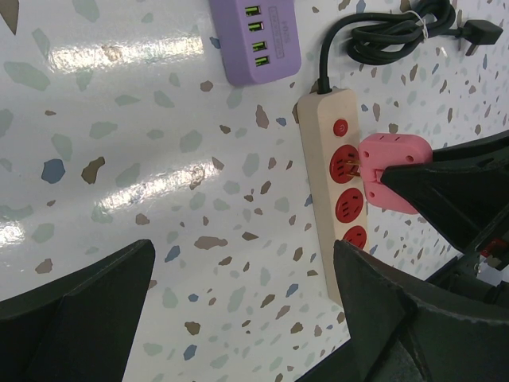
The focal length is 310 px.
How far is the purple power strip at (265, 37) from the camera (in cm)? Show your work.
Actual span ≈ 5.6 cm
Edge pixels: (220, 43), (297, 34)
Apparent span = sqrt((297 - 220)^2 + (43 - 34)^2) = 78 px
Depth = focal length * actual span / apparent span = 310 * 5.6 / 78 = 22.3 cm
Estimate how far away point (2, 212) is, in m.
0.18
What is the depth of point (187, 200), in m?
0.24
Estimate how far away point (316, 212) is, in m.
0.33
